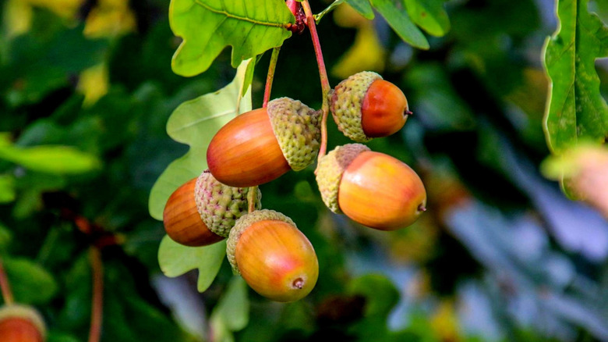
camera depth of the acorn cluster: 0.233 m
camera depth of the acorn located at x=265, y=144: 0.230 m
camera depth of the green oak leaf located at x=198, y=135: 0.269 m
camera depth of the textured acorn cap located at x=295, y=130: 0.232 m
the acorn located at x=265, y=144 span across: 0.016 m
